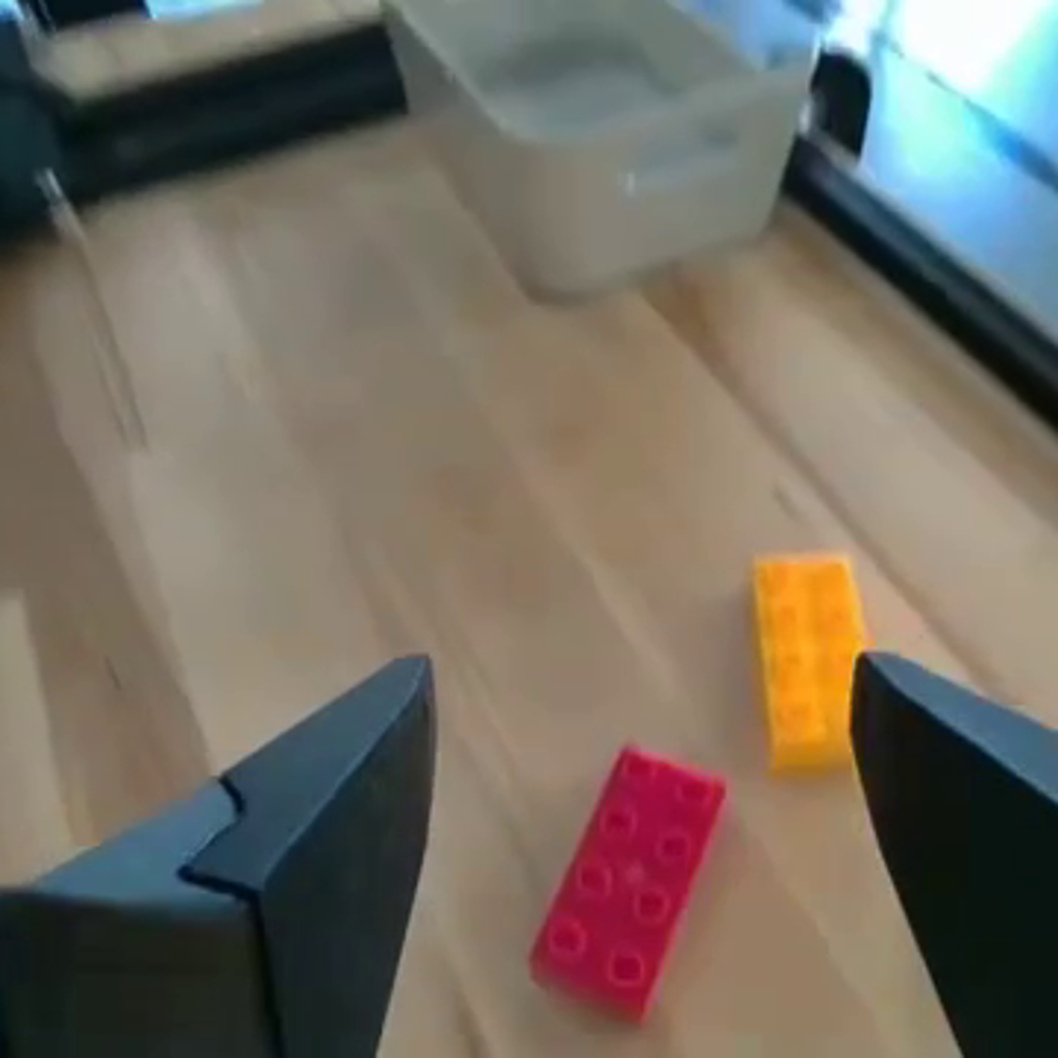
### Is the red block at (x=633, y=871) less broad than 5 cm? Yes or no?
Yes

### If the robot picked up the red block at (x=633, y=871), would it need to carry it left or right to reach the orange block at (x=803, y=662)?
right

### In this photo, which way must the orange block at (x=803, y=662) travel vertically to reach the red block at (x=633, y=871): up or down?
down

